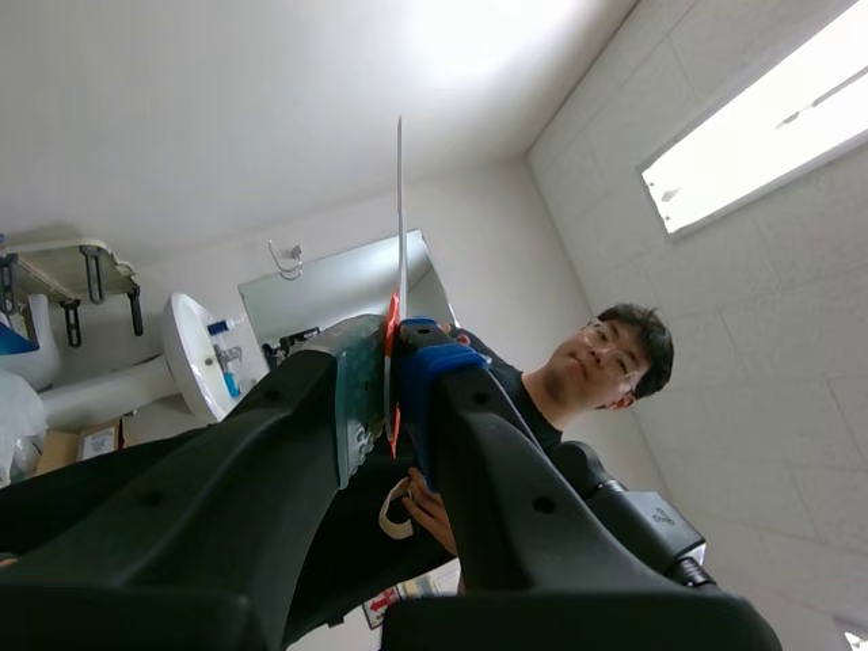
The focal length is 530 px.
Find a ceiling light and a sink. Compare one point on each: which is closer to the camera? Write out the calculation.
Ceiling light: pixel (760, 136), depth: about 161.5 cm
Sink: pixel (190, 353), depth: about 211.3 cm
Compare the depths: 161.5 < 211.3
Answer: ceiling light
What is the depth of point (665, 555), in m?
0.668
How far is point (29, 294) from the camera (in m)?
1.980
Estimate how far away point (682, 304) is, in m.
2.207
